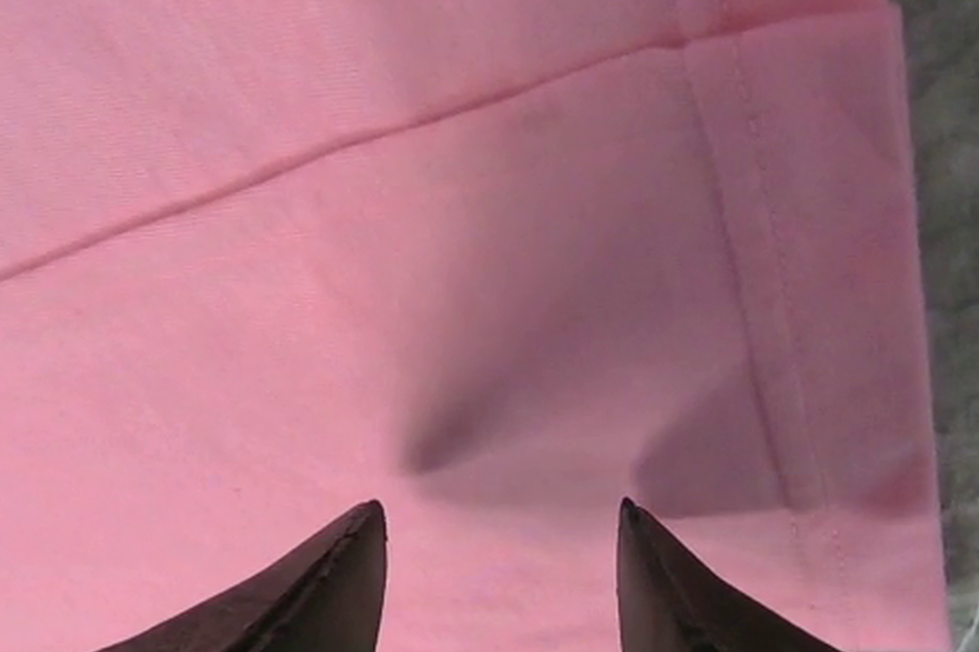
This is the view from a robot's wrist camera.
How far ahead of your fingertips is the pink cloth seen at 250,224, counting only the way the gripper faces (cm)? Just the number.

2.5

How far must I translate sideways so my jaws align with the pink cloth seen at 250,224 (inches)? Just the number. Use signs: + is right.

-1.5

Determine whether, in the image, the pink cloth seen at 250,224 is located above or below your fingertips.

above

